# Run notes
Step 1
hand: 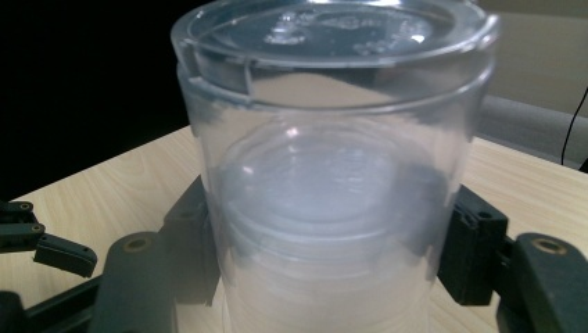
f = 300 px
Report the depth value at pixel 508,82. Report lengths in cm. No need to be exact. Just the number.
134
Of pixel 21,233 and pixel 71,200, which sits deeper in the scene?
pixel 71,200
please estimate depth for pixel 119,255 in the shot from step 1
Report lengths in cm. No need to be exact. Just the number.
6
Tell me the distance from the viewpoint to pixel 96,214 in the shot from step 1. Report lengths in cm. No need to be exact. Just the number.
34
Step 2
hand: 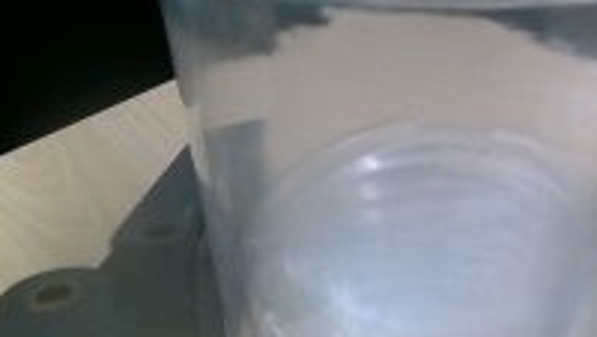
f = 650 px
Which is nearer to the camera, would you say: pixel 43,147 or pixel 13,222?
pixel 13,222
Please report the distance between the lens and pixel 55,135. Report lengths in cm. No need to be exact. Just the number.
48
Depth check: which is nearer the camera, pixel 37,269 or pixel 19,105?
pixel 37,269
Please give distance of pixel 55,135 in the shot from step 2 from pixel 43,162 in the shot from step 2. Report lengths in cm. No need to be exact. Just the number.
3
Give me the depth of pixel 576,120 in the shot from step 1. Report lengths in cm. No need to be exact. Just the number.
119
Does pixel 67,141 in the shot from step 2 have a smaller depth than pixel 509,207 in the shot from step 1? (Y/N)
N
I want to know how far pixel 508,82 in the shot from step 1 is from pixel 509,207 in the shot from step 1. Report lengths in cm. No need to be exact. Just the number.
135
